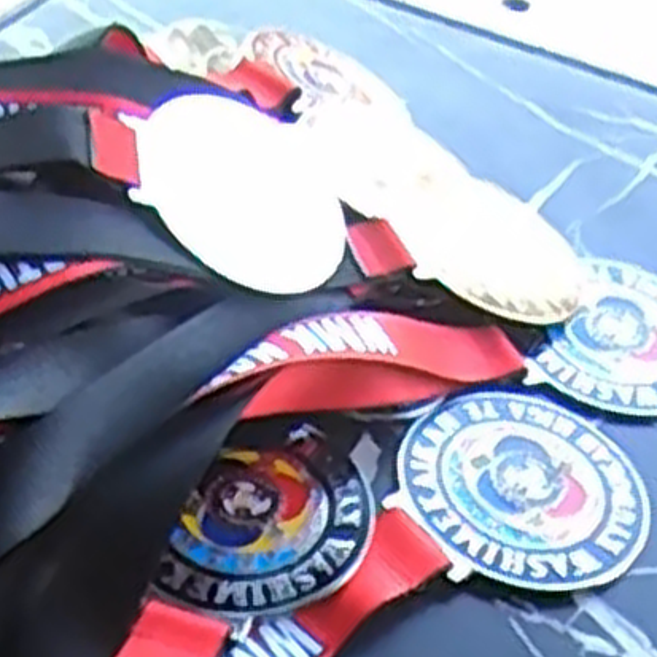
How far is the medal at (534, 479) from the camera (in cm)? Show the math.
Edge pixels: (385, 503), (649, 503)
Actual size ≈ 8.1 cm
Apparent size = 649 - 385 = 264 px
Focal length ≈ 1200 px
Distance = focal length × actual size / apparent size = 1200 × 8.1 / 264 = 36.8 cm
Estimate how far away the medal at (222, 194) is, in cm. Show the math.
Edge pixels: (155, 108), (334, 274)
Actual size ≈ 8.0 cm
Apparent size = √((334 - 155)² + (274 - 108)²) = 244 px
Distance = focal length × actual size / apparent size = 1200 × 8.0 / 244 = 39.3 cm
